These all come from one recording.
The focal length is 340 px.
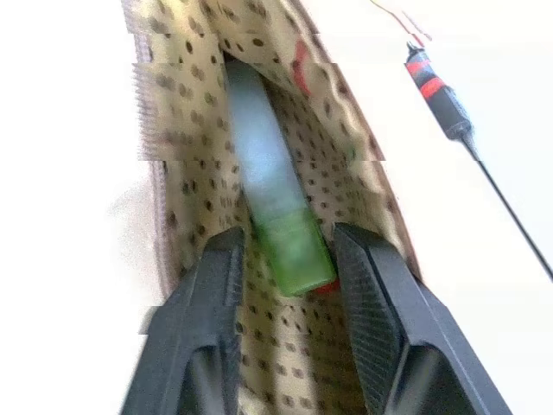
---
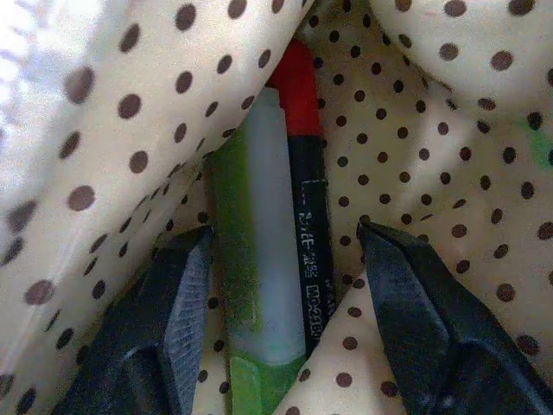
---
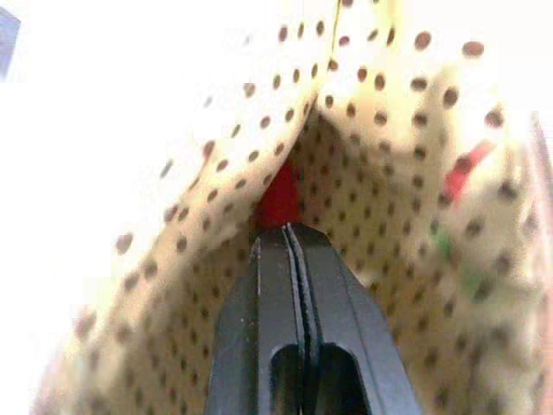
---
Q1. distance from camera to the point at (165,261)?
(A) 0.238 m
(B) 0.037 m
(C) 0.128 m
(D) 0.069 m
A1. D

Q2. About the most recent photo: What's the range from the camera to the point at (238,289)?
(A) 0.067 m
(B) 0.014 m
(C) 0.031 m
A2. A

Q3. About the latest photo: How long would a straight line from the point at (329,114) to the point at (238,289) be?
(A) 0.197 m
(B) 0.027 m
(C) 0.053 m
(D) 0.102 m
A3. C

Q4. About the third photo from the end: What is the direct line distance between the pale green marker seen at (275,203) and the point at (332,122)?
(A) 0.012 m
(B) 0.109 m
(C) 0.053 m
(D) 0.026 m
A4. C

